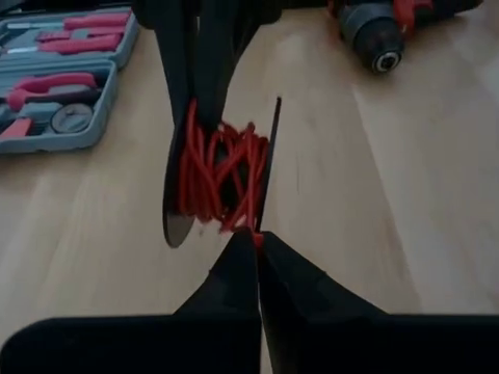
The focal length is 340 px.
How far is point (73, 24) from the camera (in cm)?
44.5
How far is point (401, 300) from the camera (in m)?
0.217
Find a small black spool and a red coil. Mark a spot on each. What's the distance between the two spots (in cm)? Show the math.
Small black spool: at (177, 222), depth ~ 13.8 cm
Red coil: at (204, 172), depth ~ 12.5 cm
Difference across the image ~ 2.3 cm
Depth difference = 13.8 - 12.5 = 1.3 cm
Straight-line distance = sqrt(difference across the image**2 + depth difference**2) = sqrt(2.3**2 + 1.3**2) = 2.6 cm
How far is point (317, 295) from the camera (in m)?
0.065
